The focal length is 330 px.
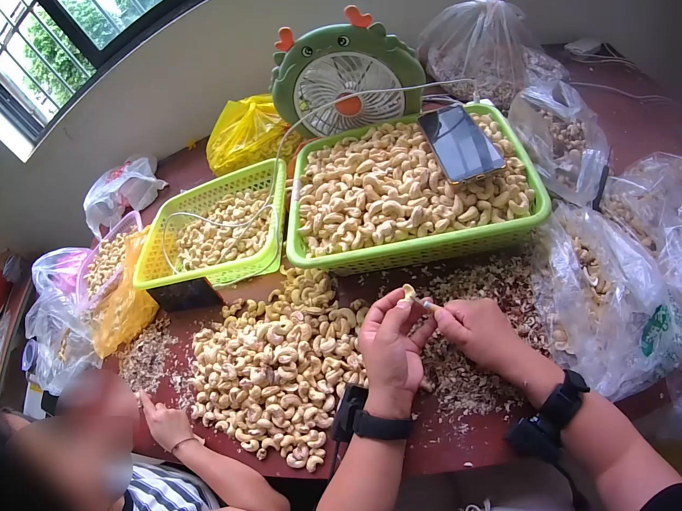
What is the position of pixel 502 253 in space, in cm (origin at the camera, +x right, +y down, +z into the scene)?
(23.0, -0.7, 43.0)

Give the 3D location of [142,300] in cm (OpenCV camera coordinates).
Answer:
(-40.2, 8.6, 57.5)

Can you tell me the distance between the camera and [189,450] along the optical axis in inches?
13.84

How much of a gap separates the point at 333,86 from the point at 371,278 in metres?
0.324

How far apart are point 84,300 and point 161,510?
2.075 ft

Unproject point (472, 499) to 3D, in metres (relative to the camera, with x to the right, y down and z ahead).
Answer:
(0.210, 0.359, 0.364)

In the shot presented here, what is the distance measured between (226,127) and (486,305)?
2.150 ft

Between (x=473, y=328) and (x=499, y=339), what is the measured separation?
30 mm

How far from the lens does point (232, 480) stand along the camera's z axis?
1.095ft

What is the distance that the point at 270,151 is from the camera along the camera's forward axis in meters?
0.656

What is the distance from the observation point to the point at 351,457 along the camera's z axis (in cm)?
30.1

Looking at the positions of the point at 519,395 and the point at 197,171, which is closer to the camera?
the point at 519,395

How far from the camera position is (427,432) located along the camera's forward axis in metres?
0.337

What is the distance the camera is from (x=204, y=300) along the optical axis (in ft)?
1.883

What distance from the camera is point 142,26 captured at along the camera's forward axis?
78.1 cm

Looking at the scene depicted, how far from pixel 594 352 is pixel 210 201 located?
2.381 feet

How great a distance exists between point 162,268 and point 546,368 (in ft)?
2.253

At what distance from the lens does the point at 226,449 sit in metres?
0.398

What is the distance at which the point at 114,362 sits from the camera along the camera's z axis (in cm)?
58.8
